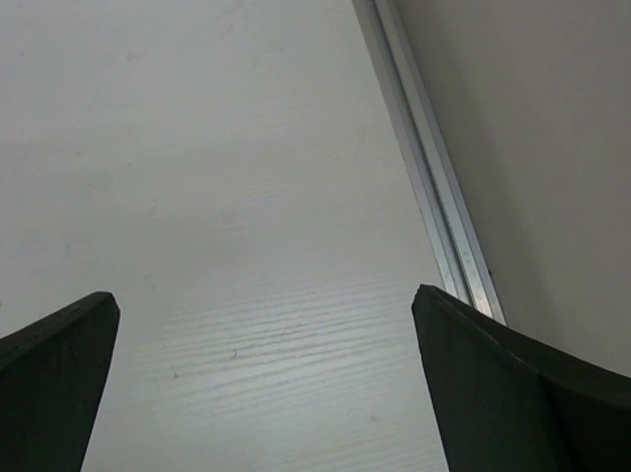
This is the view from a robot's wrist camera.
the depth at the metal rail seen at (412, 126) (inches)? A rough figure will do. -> 16
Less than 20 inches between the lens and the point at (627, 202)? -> Yes.
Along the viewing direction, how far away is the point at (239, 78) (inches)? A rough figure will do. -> 15
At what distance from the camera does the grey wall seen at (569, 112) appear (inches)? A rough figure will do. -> 12
